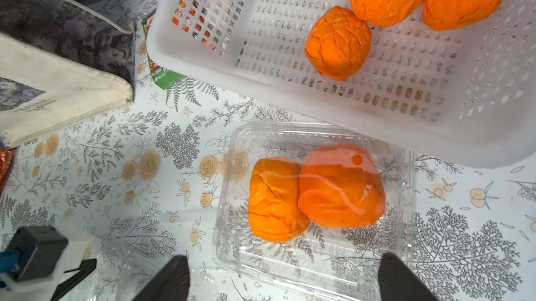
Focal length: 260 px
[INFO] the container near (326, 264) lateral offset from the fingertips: 0.046 m right
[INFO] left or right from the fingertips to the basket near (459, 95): right
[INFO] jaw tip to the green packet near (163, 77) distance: 0.376 m
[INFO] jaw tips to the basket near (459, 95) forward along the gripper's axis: 0.168 m
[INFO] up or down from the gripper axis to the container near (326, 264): down
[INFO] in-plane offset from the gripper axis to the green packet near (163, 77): 0.186 m left, then 0.034 m down
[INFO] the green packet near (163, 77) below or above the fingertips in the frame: above
